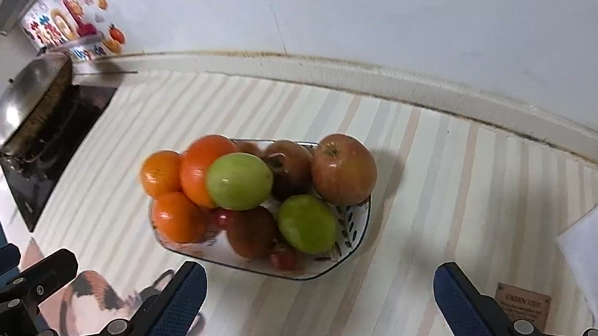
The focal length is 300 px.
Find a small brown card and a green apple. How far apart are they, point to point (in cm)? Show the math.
Small brown card: at (520, 303), depth ≈ 24.0 cm
Green apple: at (237, 180), depth ≈ 25.3 cm
Offset in the image plane ≈ 31.3 cm
Depth offset = 25.3 - 24.0 = 1.3 cm
Distance = √(offset in the image plane² + depth offset²) = √(31.3² + 1.3²) = 31.3 cm
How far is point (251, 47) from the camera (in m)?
0.426
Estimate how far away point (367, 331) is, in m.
0.261
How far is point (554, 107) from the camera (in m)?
0.283
